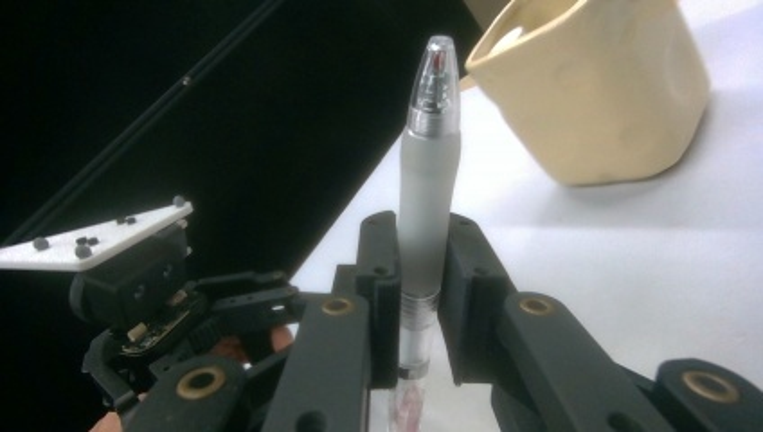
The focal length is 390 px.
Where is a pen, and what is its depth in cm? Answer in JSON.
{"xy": [430, 171], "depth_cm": 7.5}
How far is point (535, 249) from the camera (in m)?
0.252
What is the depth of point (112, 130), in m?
1.070
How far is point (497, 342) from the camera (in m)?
0.073
